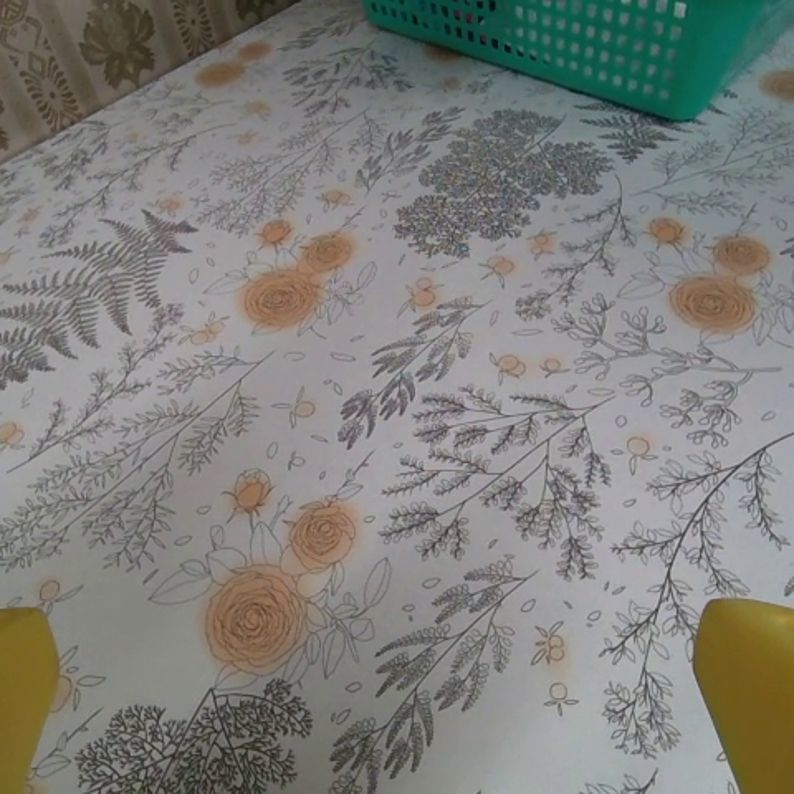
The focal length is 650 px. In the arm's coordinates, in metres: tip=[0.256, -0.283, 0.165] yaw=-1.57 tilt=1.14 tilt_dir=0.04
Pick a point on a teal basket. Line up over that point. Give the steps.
Teal basket: at (655, 57)
Where the gripper would land: (419, 790)
Gap right in the picture: about 0.171 m
Gap up in the picture: about 0.373 m
Picture right, in the arm's axes = (cos(yaw), sin(yaw)) = (cos(-1.57), sin(-1.57)) = (0.001, -1.000)
Picture up, in the arm's axes = (-sin(yaw), cos(yaw)) = (1.000, 0.001)
Move = gap right * picture right + gap up * picture up = 0.171 * (0.001, -1.000) + 0.373 * (1.000, 0.001) = (0.373, -0.171) m
Goal = tip + move = (0.256, -0.283) + (0.373, -0.171) = (0.629, -0.454) m
Distance to move = sqrt(0.373^2 + (-0.171)^2) = 0.410 m
Lined up before the move (within 0.02 m)? 0.410 >= 0.02, so no
